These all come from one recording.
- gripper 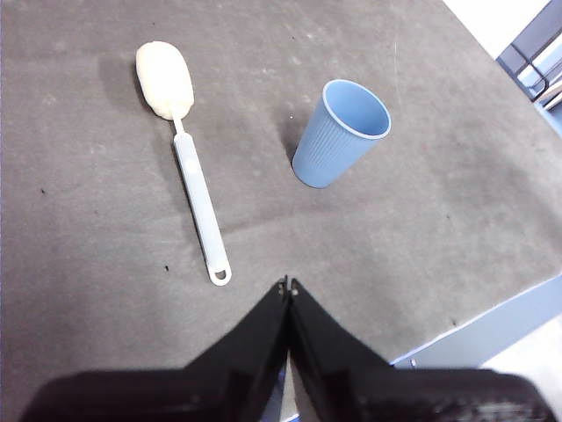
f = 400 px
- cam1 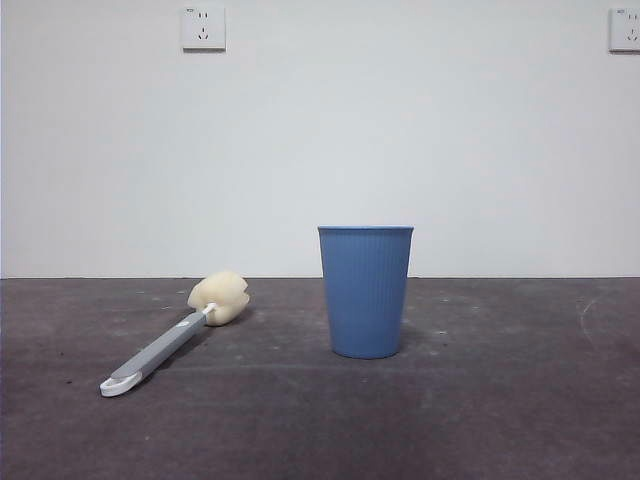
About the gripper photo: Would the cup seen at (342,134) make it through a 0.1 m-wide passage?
Yes.
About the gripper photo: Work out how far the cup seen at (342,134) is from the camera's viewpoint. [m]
It's 0.396 m away.
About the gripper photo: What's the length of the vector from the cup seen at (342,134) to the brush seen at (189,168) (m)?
Around 0.155 m, point to point.
